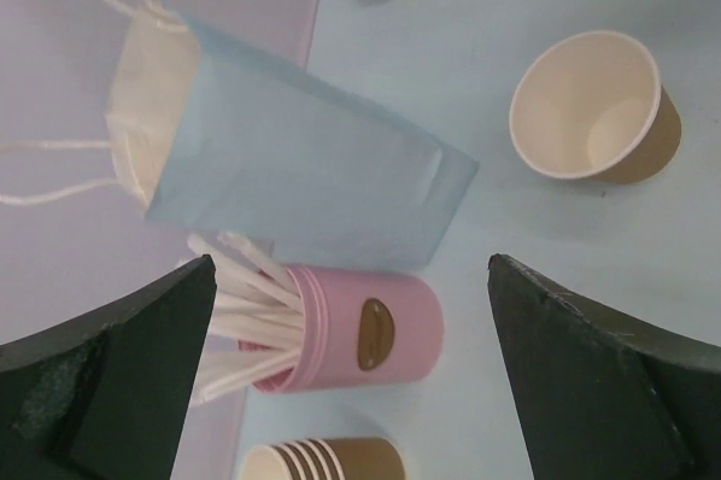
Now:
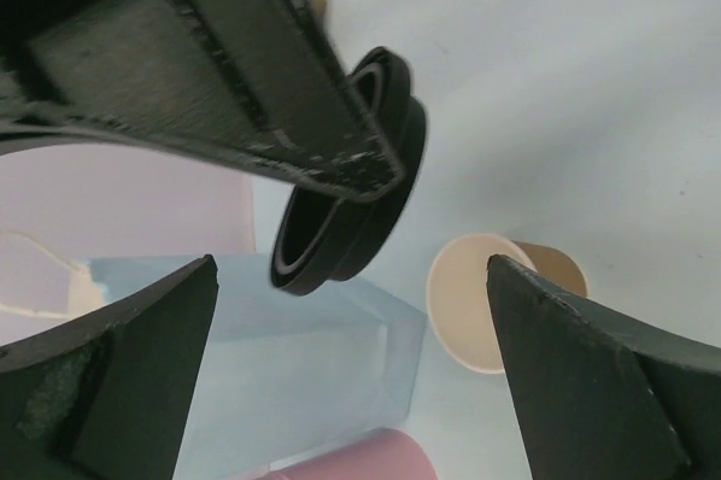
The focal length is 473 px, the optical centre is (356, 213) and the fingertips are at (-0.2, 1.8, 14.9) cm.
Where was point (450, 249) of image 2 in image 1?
[548, 55]
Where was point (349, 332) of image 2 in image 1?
[409, 140]
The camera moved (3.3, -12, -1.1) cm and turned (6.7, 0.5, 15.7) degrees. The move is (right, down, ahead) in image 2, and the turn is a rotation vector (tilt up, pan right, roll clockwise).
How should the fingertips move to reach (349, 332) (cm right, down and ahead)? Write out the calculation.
In image 1: (409, 140)
Lens distortion: small
With the camera's turn undone = (409, 140) rotated by (-6.7, -0.5, -15.7) degrees = (390, 184)
Disparity in y = 184 − 332 = -148 px
Pixels from centre = 184 − 213 = -29 px
Depth = (focal length × move down − pixels from centre × move ahead) ÷ disparity = (473 × (-12) − (-29) × (-1.1)) ÷ (-148) = (-5676 − 31.9) ÷ (-148) = -5707.9 ÷ (-148) = 38.6 cm
Right of the camera = (x − centre x) × depth ÷ focal length = (349 − 356) × 38.6 ÷ 473 = -0.6 cm
Down from the camera = (y − centre y) × depth ÷ focal length = (332 − 213) × 38.6 ÷ 473 = 9.7 cm
From the fingertips = (right, down, depth) − fingertips = (-0.6, 9.7, 38.6) − (-0.2, 1.8, 14.9) = (-0.4, 7.9, 23.7) cm
Between the fingers? no
